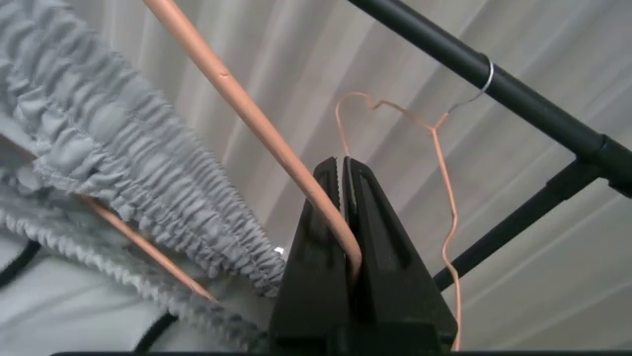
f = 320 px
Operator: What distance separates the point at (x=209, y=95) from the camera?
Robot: 112.6 centimetres
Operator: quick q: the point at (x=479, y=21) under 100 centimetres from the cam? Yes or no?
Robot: yes
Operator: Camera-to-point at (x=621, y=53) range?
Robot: 69.6 centimetres
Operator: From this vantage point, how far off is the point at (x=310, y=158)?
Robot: 109.2 centimetres
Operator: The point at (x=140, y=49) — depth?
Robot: 112.1 centimetres
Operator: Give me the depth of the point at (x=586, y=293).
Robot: 95.3 centimetres
